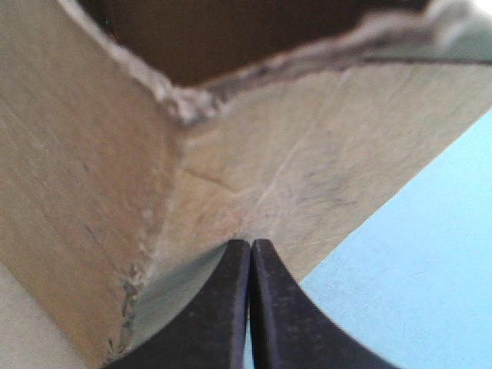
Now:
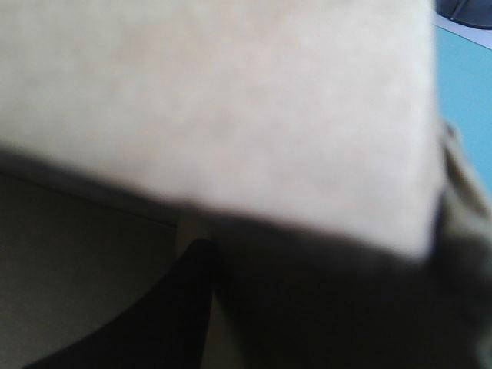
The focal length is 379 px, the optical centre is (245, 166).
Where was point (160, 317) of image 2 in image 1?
on the gripper
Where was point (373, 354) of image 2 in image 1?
on the gripper
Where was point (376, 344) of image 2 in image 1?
on the gripper
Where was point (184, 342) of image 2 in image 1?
on the gripper
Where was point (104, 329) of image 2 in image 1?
on the gripper
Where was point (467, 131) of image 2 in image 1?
out of view
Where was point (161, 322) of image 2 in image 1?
on the gripper
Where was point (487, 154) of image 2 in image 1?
out of view
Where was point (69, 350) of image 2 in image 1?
on the gripper
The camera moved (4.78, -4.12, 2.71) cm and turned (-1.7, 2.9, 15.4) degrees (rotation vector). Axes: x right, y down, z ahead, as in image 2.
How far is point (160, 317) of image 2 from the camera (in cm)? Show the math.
Match in image 1: it moves with the camera, so can't triangulate
Depth by eye ≈ 7.5 cm
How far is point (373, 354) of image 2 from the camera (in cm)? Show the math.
Match in image 1: it moves with the camera, so can't triangulate
Depth by eye ≈ 6.4 cm
